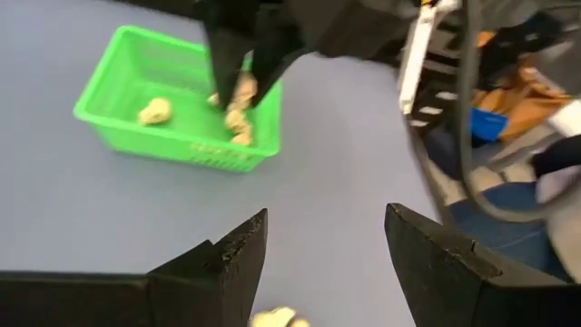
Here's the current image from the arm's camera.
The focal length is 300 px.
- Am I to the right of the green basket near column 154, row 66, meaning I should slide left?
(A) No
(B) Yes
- B
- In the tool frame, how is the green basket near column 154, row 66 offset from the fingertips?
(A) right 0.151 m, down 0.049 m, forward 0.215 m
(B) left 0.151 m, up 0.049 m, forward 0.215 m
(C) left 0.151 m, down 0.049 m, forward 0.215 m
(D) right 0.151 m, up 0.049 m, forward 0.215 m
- B
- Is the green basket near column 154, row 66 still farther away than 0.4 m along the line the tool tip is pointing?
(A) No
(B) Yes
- A
